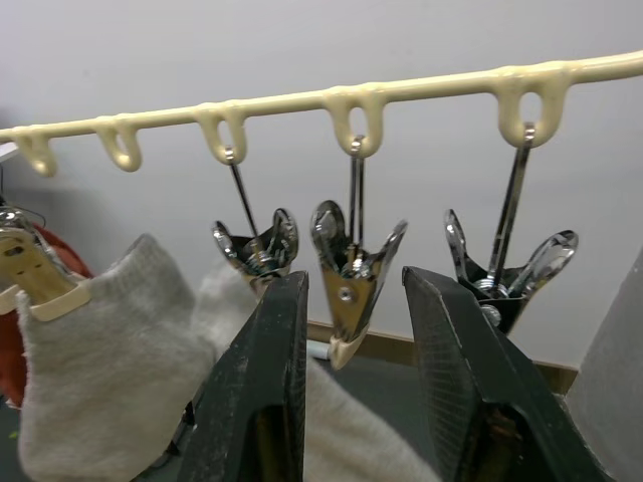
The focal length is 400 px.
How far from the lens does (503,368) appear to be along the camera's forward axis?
0.214 ft

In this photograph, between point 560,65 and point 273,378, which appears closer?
point 273,378

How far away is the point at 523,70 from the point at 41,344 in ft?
0.801

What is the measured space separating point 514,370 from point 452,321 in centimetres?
1.3

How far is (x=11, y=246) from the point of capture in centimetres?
17.4

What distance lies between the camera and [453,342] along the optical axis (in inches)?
2.80

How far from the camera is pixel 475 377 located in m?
0.063

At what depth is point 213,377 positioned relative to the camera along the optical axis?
2.72 inches

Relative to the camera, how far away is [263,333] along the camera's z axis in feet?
0.240

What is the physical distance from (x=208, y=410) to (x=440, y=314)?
0.047 meters

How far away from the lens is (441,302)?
7.9 cm

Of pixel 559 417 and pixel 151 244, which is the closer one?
pixel 559 417

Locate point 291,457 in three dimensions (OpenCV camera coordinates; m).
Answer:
(-0.005, 0.037, 0.066)

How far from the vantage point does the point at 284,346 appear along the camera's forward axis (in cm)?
7.0

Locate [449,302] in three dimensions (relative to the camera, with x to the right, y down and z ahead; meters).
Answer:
(0.025, 0.013, 0.079)

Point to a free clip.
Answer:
[349, 262]

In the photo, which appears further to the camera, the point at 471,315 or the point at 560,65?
the point at 560,65
